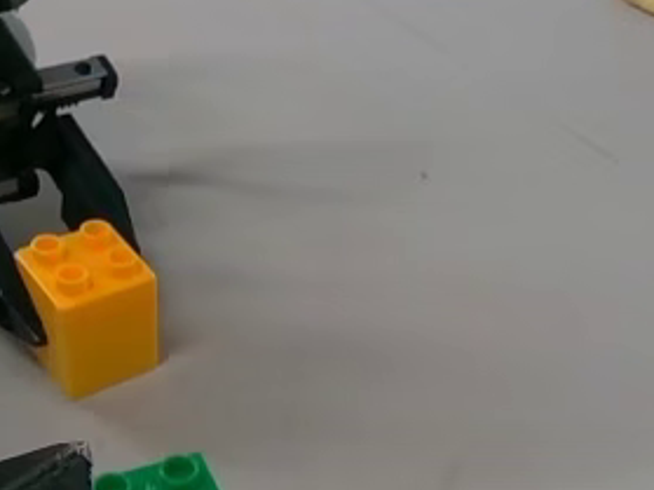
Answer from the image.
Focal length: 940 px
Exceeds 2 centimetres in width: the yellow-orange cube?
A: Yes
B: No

A

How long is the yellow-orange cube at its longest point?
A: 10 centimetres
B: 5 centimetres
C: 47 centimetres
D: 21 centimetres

B

